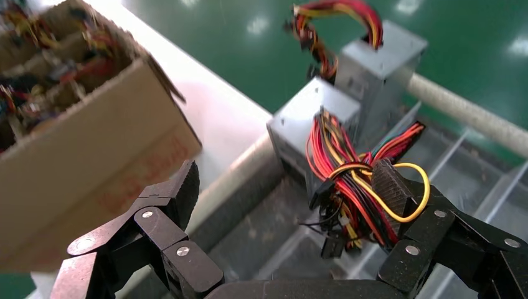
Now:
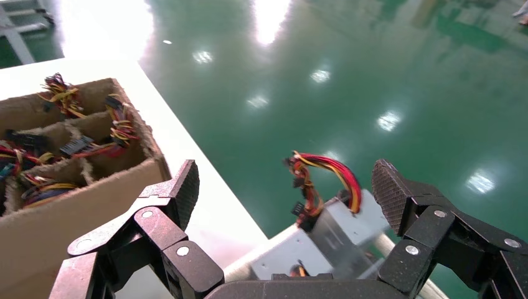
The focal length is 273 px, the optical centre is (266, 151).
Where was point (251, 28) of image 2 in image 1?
out of view
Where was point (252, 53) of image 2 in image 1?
out of view
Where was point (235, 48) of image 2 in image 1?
out of view
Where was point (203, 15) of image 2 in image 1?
out of view
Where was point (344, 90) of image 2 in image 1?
out of view
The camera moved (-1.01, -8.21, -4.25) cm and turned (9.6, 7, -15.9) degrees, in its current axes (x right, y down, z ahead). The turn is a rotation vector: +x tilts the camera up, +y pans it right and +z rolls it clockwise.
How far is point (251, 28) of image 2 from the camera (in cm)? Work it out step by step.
Match in image 1: out of view, so can't triangulate
Depth ~ 259.1 cm
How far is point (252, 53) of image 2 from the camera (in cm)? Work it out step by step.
Match in image 1: out of view, so can't triangulate
Depth ~ 236.9 cm
